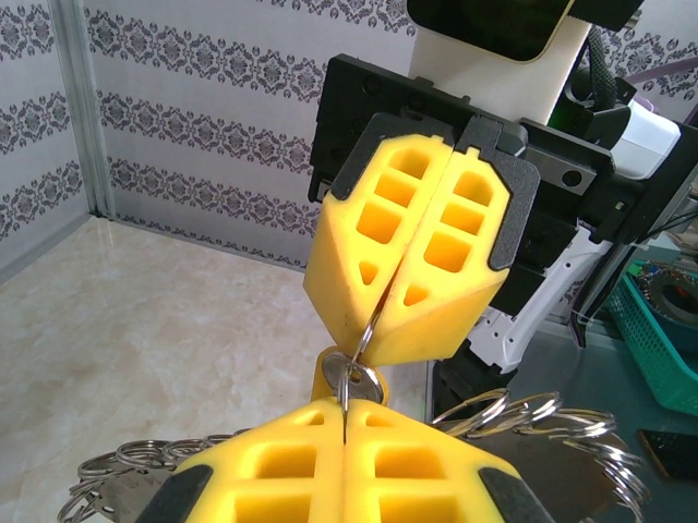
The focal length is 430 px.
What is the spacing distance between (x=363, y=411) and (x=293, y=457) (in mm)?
18

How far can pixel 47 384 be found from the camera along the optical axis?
1.861ft

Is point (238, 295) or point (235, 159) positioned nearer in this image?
point (238, 295)

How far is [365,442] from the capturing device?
0.072 metres

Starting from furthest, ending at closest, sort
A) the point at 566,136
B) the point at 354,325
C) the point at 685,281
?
the point at 685,281 > the point at 566,136 > the point at 354,325

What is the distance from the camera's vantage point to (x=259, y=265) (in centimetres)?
84.5

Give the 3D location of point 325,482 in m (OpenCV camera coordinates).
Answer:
(-0.002, 0.031, 0.061)

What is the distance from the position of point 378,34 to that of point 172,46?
0.351 m

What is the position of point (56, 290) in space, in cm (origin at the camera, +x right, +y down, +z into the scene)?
(-47.2, 4.2, 70.1)

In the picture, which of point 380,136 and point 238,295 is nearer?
point 380,136

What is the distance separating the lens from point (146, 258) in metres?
0.802

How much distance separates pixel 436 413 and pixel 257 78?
2.000 feet

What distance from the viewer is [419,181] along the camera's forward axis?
117 millimetres

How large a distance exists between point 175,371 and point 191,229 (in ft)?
1.328

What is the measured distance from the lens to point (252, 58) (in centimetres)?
70.8

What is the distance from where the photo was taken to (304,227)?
880 mm

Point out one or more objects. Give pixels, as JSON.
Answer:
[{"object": "thin silvery metal keyring", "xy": [369, 332]}, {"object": "small silver-grey metal key", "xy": [354, 384]}]

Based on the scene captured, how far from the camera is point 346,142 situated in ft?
0.524
